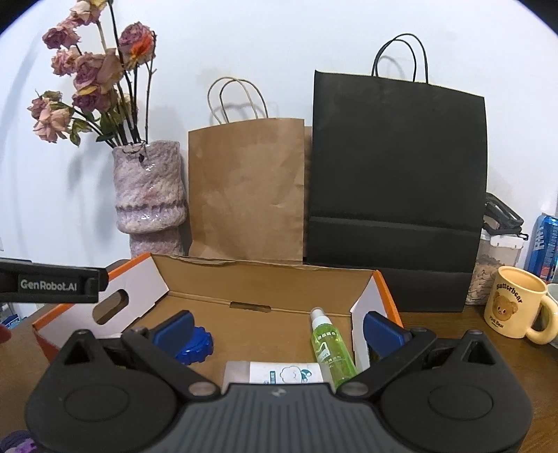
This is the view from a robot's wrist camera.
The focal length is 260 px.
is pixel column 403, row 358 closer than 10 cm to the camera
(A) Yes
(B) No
A

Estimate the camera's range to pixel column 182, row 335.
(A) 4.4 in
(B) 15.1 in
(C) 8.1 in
A

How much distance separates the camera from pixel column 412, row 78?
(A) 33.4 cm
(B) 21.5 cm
A

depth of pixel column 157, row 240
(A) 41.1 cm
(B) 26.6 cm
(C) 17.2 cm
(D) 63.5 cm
A

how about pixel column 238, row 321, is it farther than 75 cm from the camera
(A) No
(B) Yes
A

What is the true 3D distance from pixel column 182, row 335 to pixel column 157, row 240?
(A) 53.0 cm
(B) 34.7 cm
B

